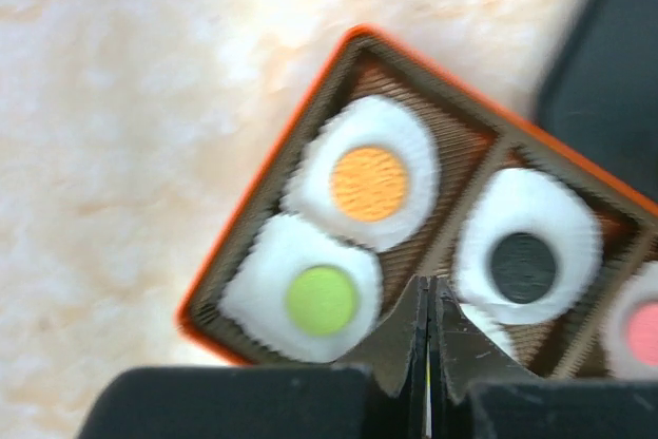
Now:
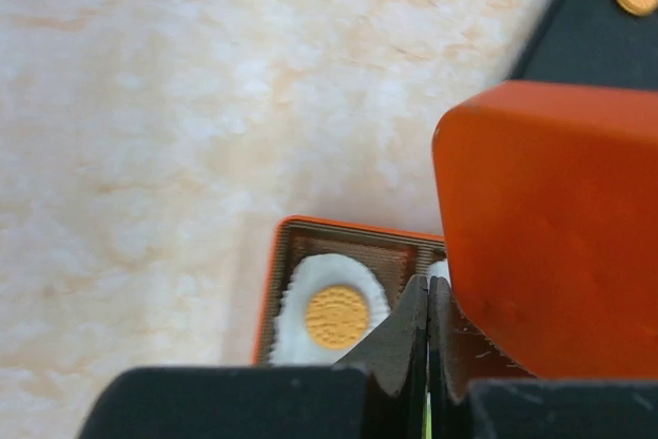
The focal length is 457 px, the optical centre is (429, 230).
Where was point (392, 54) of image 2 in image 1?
[411, 13]
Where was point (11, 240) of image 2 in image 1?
[0, 270]
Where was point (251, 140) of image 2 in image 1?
[242, 141]
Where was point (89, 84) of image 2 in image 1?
[56, 87]
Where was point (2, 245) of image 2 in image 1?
out of view
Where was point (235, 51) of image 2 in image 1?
[216, 28]
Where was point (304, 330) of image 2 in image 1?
hidden
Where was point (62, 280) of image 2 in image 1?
[56, 311]
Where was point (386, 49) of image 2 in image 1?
[403, 6]
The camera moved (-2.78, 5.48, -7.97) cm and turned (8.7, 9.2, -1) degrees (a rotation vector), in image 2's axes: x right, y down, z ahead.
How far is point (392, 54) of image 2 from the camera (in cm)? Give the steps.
Same point in image 1: (411, 13)
Lens distortion: small
Without the rotation = (411, 13) rotated by (-8.7, -9.2, 1) degrees = (343, 89)
Shift in x = 343 - 392 = -49 px
Pixels from centre = 343 - 429 = -86 px
Depth = (focal length * move right - pixels from centre * move ahead) / shift = (457 * (-2.78) - (-86) * (-7.97)) / (-49) = (-1270.46 - 685.42) / (-49) = -1955.88 / (-49) = 39.9 cm
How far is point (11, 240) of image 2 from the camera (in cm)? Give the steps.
Same point in image 1: (0, 270)
Lens distortion: too large to triangulate
Depth by eye ≈ 31.8 cm
